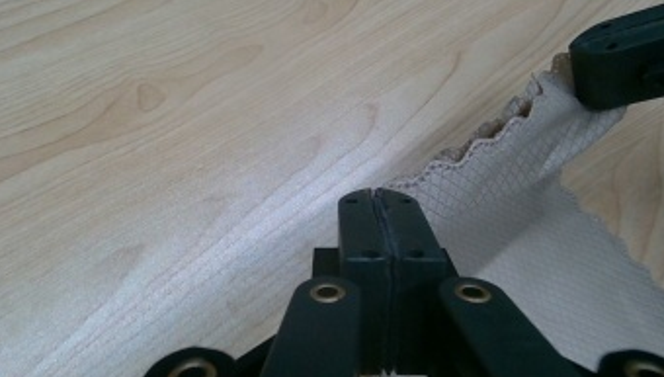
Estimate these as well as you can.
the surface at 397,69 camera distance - 0.213 metres
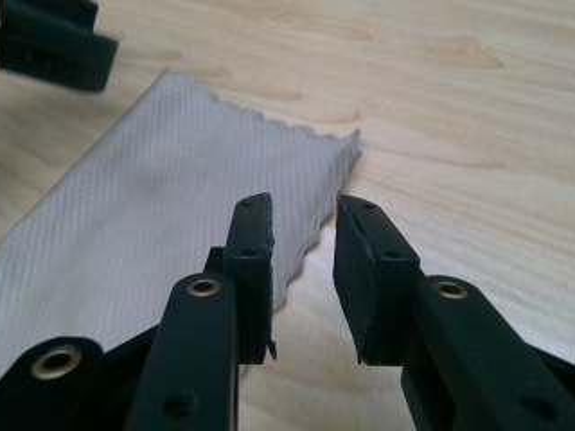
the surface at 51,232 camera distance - 0.172 metres
